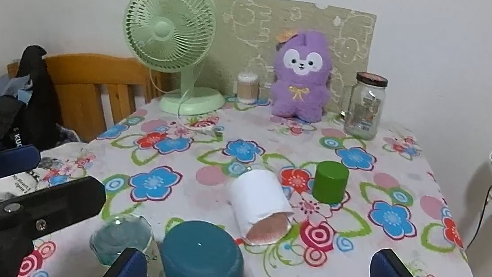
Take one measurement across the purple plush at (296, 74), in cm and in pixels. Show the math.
Physical size ≈ 13.0 cm
Edges: (274, 72), (328, 78)
Size in the image = √((328 − 274)² + (78 − 72)²) = 54 px
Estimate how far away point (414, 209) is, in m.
0.392
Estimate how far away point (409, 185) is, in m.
0.450
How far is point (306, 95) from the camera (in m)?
0.608
